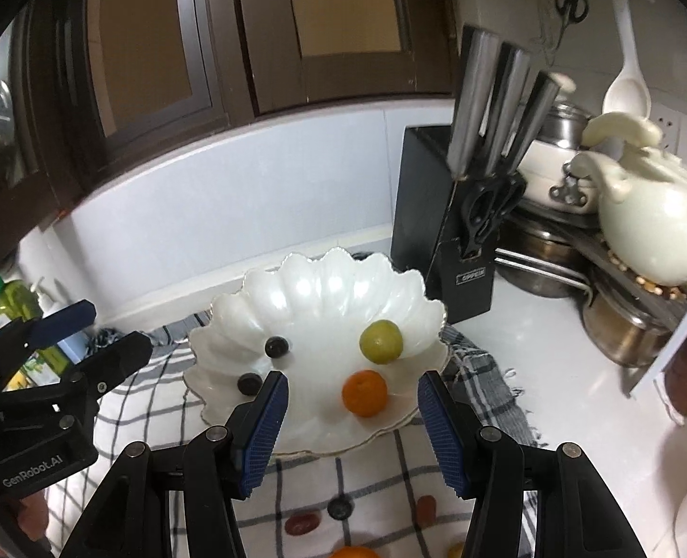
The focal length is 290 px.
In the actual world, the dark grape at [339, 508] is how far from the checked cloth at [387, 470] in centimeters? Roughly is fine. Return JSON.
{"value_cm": 6}
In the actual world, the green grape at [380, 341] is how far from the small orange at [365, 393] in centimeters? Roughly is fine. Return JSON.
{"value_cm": 6}
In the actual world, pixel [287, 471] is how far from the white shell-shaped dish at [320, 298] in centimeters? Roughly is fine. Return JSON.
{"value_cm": 23}
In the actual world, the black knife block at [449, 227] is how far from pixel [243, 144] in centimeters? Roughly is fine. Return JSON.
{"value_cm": 28}
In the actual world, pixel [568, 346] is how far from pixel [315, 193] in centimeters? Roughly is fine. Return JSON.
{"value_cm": 41}
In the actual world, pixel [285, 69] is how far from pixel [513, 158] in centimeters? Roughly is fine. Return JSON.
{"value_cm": 34}
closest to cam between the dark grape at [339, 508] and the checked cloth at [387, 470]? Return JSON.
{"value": "dark grape"}
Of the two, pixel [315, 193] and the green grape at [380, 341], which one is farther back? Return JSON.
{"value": "pixel [315, 193]"}
